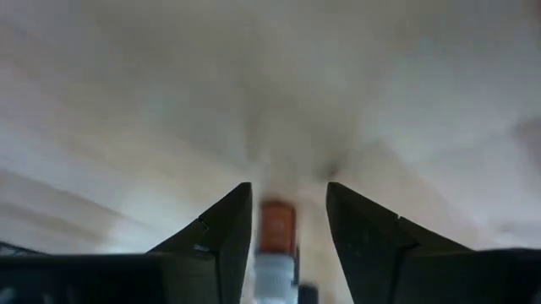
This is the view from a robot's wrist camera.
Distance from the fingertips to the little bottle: 0.02m.
